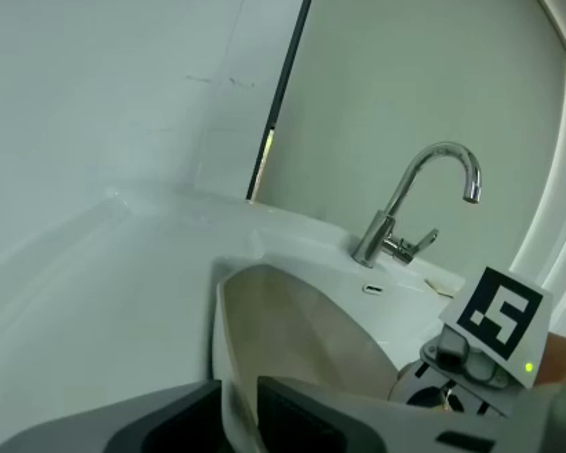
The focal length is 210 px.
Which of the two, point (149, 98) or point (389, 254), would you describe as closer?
point (149, 98)

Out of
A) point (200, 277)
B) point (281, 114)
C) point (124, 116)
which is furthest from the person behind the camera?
point (281, 114)

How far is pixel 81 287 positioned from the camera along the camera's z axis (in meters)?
0.130

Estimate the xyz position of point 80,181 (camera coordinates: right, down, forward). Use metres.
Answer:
(-0.382, -0.114, 0.298)

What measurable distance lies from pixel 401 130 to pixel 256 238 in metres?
0.546

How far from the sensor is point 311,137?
53.9 centimetres

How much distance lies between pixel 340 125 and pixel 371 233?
306mm

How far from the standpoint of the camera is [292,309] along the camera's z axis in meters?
0.291

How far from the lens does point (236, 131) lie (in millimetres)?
351

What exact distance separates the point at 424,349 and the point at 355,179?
1.633 feet

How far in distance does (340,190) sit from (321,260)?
0.302m

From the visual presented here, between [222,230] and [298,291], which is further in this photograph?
[222,230]

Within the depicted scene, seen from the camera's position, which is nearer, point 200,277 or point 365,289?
point 200,277

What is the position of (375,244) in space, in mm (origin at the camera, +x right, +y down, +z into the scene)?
(179, 30, 401)

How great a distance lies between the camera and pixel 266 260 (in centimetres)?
30.3

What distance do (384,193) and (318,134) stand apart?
26.0 centimetres

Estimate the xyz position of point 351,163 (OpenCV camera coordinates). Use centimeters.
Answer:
(18.8, -17.4, 57.9)

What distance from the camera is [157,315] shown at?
0.143 metres

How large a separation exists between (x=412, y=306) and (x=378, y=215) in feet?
0.731

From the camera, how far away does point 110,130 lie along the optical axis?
294mm

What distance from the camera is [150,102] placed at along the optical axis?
30.2cm

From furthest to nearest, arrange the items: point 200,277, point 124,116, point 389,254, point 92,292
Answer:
point 389,254 → point 124,116 → point 200,277 → point 92,292

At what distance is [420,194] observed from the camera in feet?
2.152
